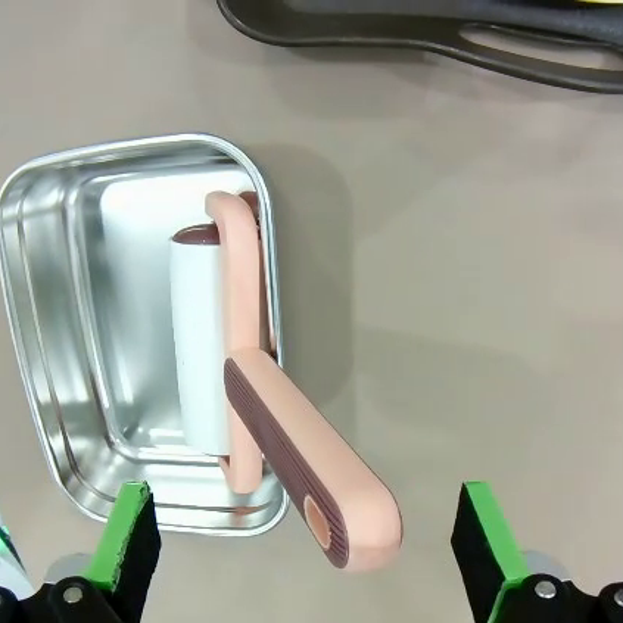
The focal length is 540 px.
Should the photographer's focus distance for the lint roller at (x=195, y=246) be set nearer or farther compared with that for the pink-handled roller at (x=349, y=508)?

farther

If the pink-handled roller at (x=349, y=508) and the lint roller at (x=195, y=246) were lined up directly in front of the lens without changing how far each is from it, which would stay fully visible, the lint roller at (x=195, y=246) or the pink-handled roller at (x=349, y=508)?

the pink-handled roller

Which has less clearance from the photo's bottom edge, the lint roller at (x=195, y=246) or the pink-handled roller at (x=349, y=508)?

the pink-handled roller

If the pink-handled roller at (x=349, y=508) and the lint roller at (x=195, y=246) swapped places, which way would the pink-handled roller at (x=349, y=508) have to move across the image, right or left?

left

